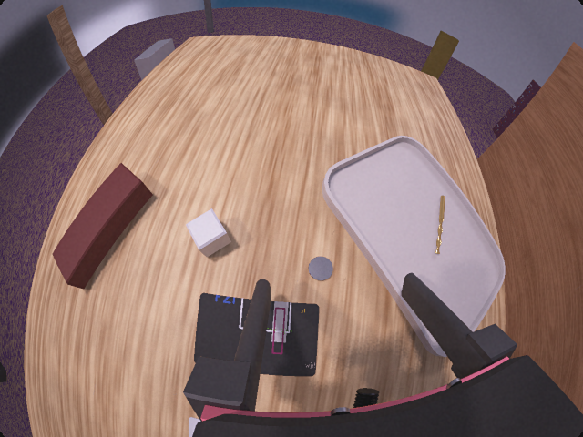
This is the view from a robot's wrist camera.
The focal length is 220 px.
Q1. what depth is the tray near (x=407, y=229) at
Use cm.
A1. Around 17.9 cm.

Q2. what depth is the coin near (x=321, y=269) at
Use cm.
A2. Around 16.1 cm.

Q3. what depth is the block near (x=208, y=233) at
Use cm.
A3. Around 14.4 cm.

